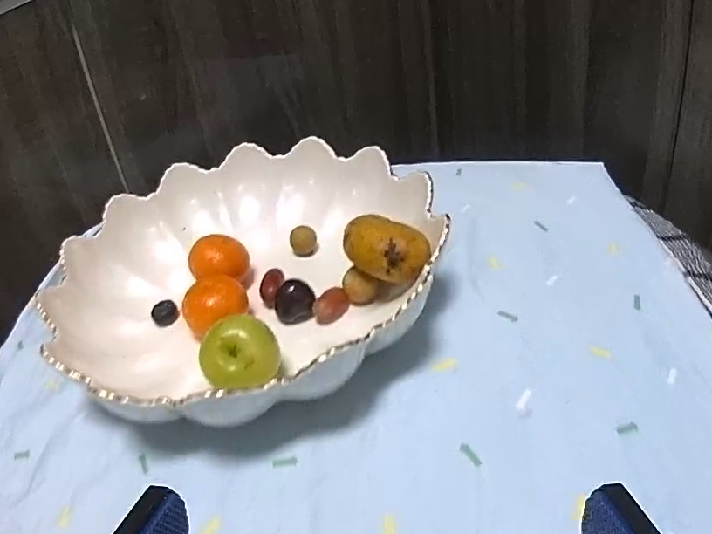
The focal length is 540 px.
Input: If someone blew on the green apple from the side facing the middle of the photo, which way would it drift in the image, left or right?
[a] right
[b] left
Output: b
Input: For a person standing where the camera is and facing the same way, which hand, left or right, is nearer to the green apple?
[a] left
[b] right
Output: a
